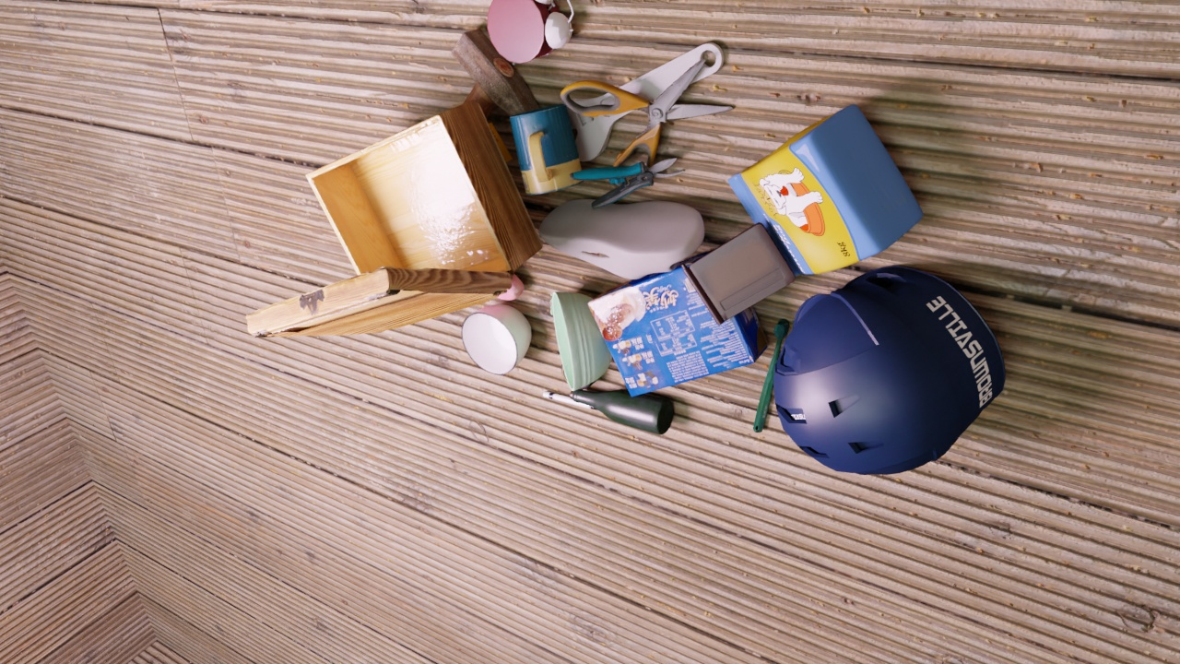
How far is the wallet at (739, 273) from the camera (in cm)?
107.1
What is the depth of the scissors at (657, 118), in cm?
109.3
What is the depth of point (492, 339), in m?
1.361
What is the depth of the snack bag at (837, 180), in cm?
100.3
